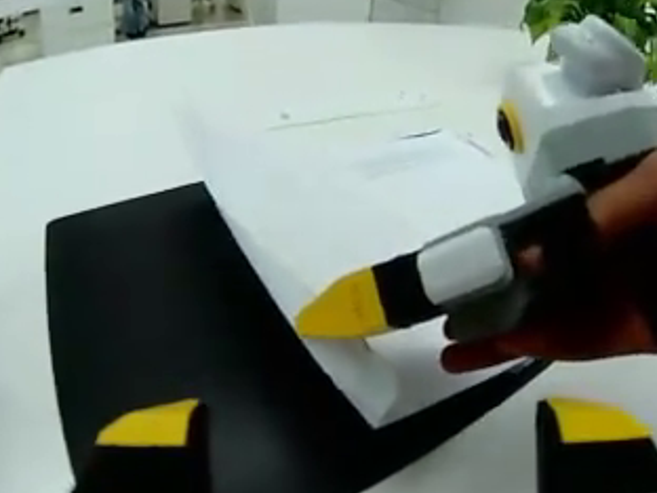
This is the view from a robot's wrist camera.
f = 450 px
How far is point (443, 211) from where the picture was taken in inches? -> about 15 inches
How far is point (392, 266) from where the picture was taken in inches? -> about 7 inches
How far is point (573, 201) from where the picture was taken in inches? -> about 6 inches
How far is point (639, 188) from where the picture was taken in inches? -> about 5 inches
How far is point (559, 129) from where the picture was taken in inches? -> about 6 inches
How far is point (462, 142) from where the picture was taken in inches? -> about 20 inches
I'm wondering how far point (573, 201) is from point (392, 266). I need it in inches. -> about 3 inches
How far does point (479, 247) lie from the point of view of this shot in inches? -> about 6 inches
